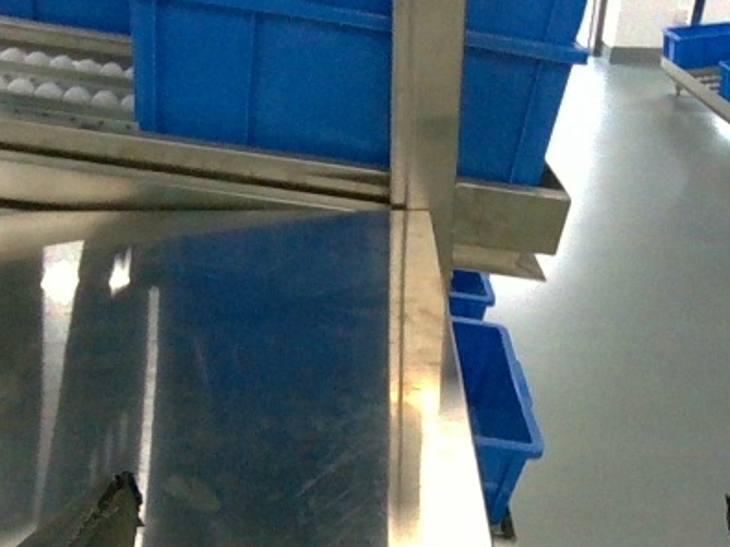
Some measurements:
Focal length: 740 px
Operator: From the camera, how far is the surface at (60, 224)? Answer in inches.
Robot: 28.4 inches.
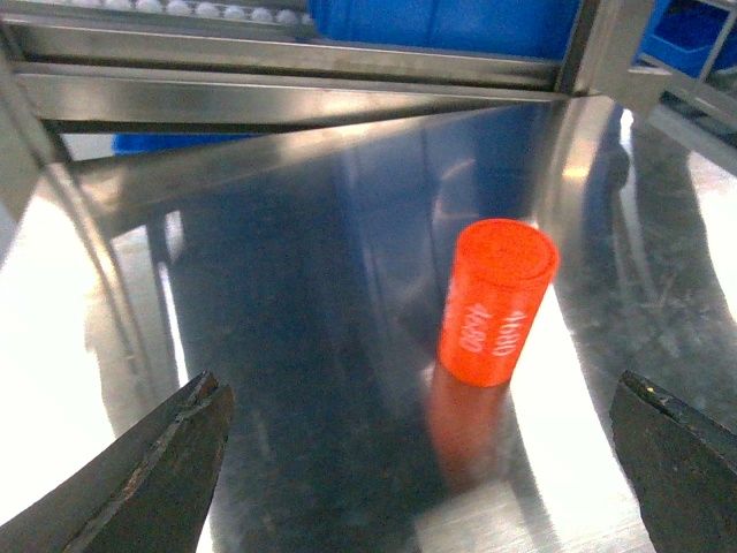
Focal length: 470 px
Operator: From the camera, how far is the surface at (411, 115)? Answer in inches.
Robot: 21.2 inches.
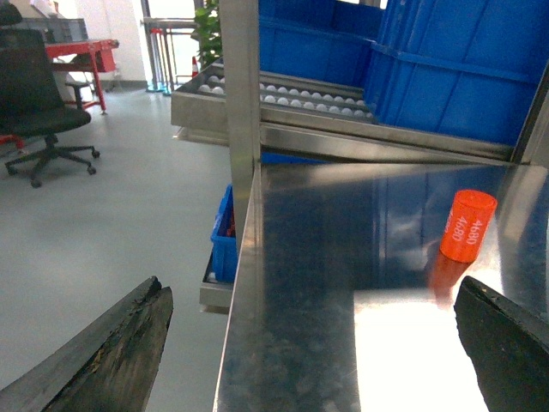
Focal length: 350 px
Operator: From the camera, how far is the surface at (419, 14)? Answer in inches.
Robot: 27.1 inches.
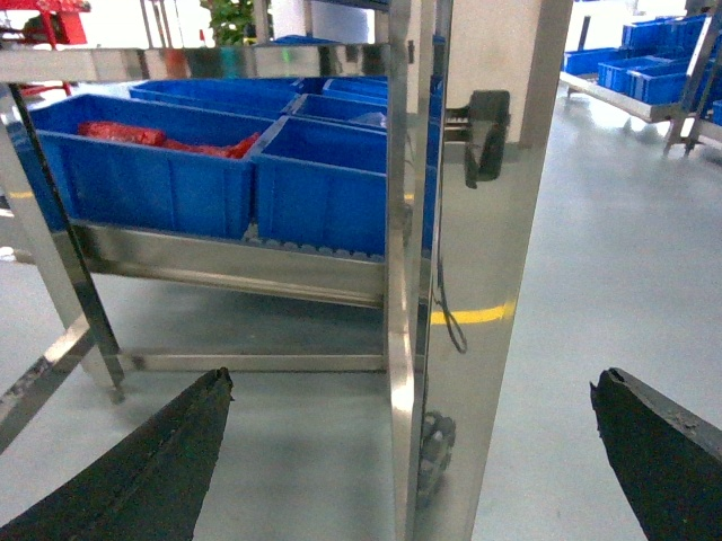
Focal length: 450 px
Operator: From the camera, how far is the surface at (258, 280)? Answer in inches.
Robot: 35.4 inches.
